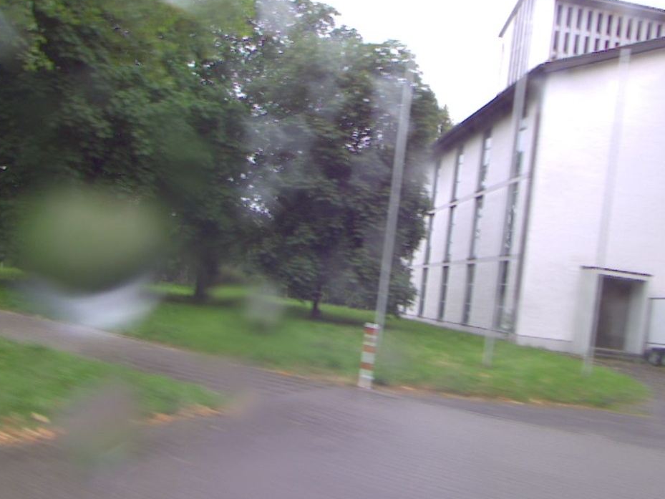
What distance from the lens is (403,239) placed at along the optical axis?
2360 centimetres

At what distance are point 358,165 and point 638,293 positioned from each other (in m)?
11.1

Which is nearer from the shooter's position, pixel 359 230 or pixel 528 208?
pixel 359 230

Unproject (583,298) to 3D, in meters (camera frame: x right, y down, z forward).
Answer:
(8.85, 1.67, 24.66)

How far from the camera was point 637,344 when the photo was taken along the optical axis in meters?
24.5

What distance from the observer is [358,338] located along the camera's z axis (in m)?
17.9

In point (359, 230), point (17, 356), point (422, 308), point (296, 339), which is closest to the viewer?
point (17, 356)

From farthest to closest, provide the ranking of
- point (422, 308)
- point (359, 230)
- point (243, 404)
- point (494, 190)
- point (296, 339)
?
1. point (422, 308)
2. point (494, 190)
3. point (359, 230)
4. point (296, 339)
5. point (243, 404)

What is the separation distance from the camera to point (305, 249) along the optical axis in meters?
24.2

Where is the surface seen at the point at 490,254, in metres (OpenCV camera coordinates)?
(6.70, 0.20, 29.78)

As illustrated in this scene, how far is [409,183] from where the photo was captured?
937 inches

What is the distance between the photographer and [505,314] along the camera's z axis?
24762 millimetres

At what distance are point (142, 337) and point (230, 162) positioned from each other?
1391 cm

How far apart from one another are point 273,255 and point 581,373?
10.7 metres

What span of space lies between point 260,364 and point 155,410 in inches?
178

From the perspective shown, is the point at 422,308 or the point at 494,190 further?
the point at 422,308

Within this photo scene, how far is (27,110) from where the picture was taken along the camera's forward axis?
20.8 meters

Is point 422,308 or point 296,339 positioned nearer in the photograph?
point 296,339

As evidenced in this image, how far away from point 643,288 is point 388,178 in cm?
989

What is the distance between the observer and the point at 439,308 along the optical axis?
36730 millimetres

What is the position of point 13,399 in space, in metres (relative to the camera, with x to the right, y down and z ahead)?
(-2.98, 1.35, 6.58)

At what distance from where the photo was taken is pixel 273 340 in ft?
46.0

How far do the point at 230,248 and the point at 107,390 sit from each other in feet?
56.3
